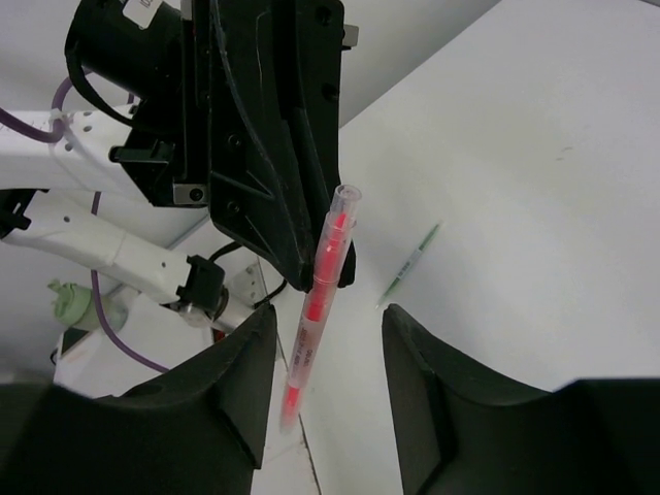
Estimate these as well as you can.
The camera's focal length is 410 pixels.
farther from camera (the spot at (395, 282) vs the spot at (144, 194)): spot at (395, 282)
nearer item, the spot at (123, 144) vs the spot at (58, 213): spot at (123, 144)
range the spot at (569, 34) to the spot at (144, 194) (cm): 63.7
